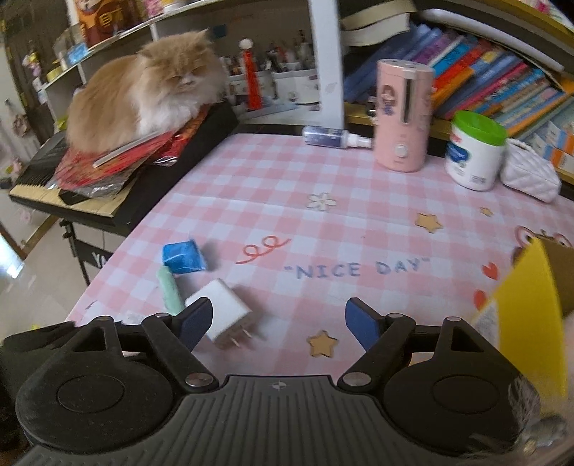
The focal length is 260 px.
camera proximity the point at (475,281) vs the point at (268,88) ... the point at (475,281)
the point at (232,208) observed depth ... 14.0 inches
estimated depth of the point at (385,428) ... 1.5 inches
